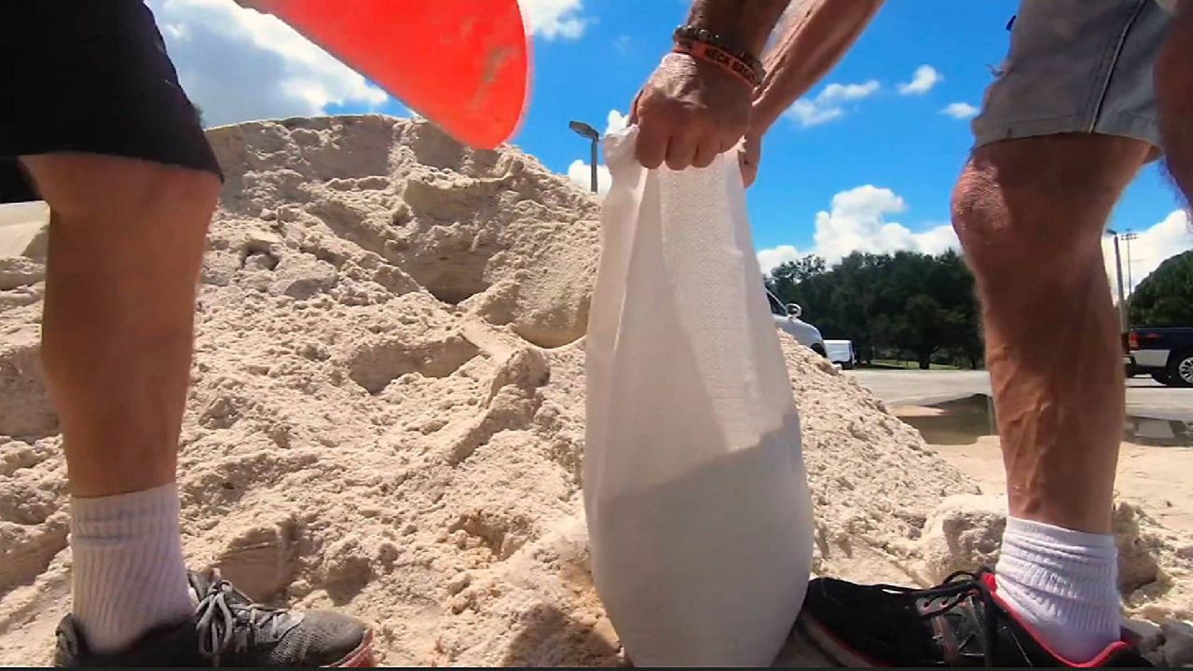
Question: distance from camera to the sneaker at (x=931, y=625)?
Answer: 109.7 cm

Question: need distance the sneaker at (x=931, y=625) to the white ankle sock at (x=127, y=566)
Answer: 70.9 cm

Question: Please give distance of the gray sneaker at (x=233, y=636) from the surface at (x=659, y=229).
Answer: 51.3 cm

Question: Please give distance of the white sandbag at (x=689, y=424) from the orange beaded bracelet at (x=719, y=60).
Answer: 31.1 cm

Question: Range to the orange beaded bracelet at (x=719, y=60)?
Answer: 98.5 cm

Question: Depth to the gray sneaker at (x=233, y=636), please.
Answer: 104.2 cm

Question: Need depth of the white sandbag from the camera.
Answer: 105.0 cm

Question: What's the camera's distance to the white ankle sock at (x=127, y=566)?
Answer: 100.7 cm

